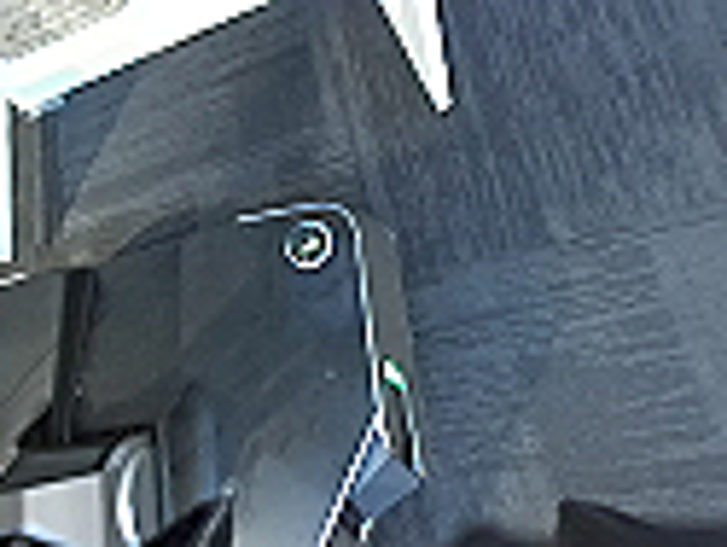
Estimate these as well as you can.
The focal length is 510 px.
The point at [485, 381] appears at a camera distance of 30.7 inches.
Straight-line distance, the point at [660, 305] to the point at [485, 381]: 10.2 inches.
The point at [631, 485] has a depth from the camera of 28.0 inches.
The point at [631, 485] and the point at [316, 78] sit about 32.2 inches from each other.
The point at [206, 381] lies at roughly 22.4 inches from the camera.
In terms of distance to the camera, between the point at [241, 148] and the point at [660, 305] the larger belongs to the point at [241, 148].
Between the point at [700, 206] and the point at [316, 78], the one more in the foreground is the point at [700, 206].
